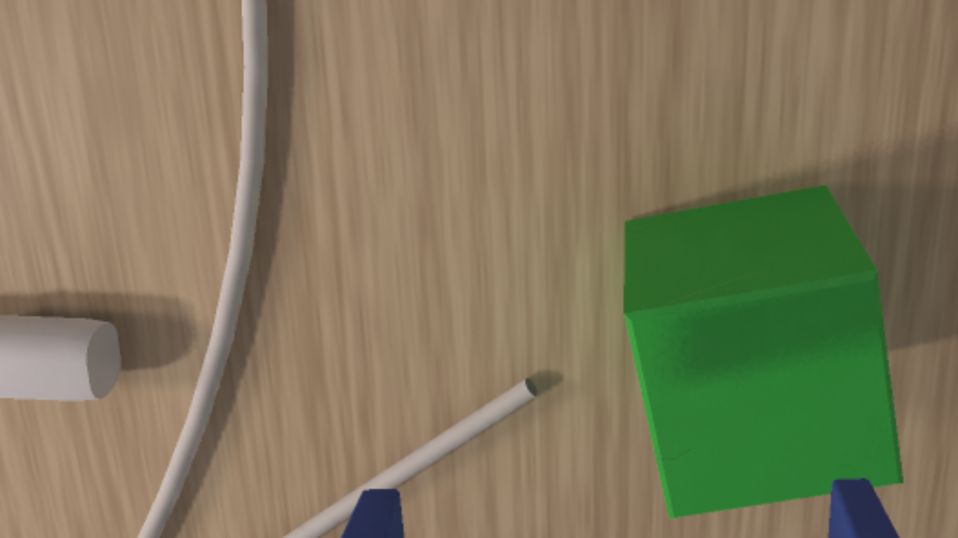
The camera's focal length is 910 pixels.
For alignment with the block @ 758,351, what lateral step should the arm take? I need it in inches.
1.2 in right, more or less.
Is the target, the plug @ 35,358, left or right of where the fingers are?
Hmm, left.
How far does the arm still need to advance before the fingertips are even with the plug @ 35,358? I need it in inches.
That'd be 2.9 in.
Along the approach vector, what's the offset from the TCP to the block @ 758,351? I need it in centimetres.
3.2 cm.
